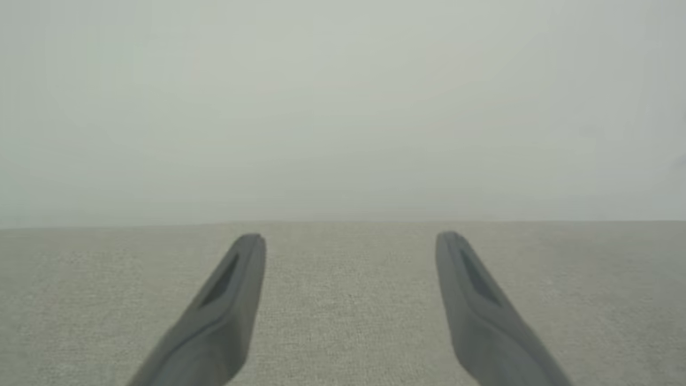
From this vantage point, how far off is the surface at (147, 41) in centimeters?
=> 55.3 cm
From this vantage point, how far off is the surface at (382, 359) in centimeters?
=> 27.8 cm
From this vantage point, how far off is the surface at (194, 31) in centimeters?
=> 55.4 cm
